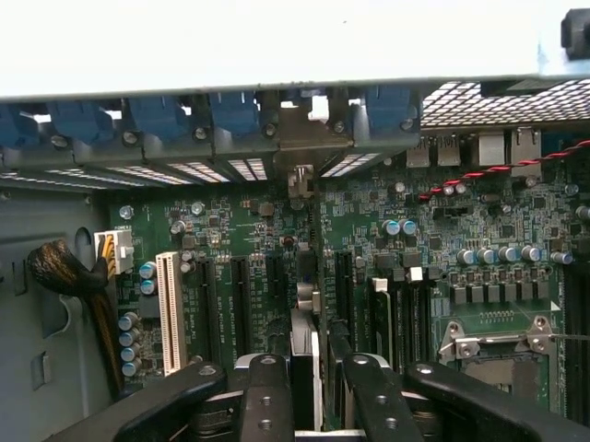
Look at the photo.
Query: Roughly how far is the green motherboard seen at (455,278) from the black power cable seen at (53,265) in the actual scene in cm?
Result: 21.1
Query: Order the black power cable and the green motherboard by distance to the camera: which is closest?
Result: black power cable
